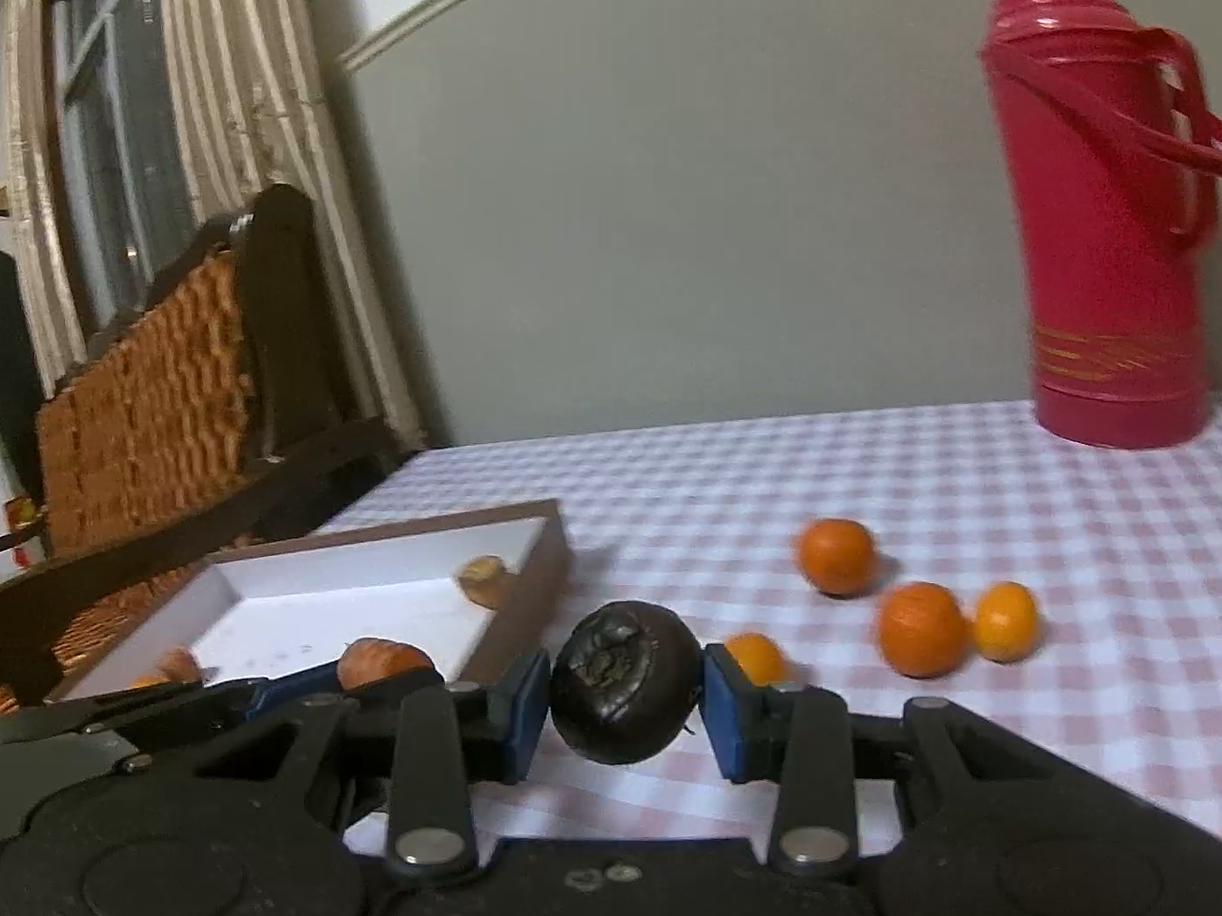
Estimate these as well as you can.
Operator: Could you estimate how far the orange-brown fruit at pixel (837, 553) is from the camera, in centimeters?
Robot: 29.4 cm
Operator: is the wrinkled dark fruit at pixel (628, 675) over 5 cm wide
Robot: Nope
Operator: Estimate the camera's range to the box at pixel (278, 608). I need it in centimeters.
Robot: 45.0 cm
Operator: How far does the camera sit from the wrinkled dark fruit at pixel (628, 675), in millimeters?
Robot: 131 mm
